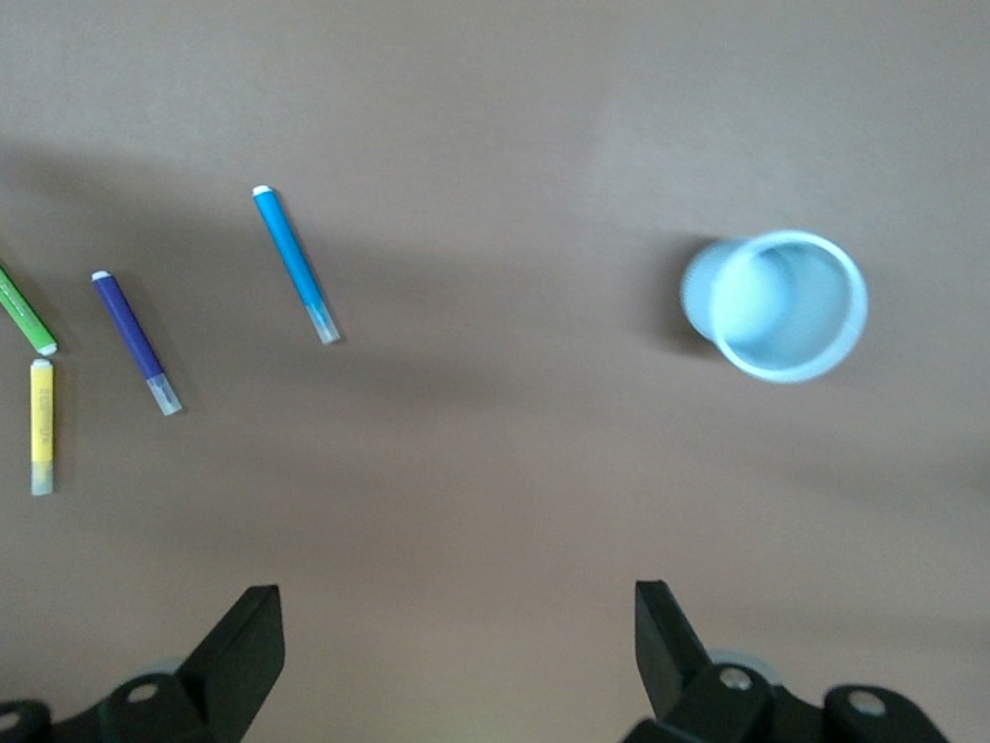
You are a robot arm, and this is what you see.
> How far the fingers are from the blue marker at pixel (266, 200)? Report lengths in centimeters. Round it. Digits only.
38
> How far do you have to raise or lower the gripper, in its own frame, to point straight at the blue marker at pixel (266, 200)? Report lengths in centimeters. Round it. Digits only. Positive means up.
16
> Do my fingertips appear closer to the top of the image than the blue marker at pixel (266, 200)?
no
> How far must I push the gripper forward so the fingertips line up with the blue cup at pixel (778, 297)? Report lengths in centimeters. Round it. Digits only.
28
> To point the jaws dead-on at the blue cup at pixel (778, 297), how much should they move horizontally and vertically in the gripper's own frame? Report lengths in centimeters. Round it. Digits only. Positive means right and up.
[22, 8]
